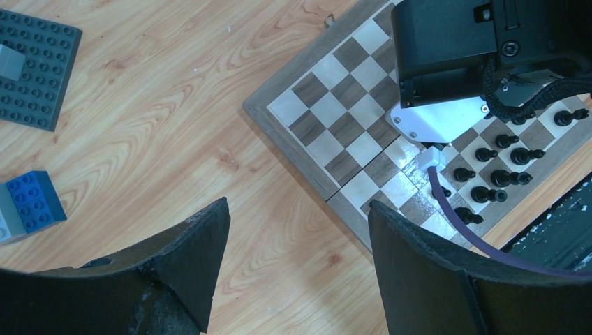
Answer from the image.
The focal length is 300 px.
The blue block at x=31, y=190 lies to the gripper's left.
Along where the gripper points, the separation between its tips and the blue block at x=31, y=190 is 113 mm.
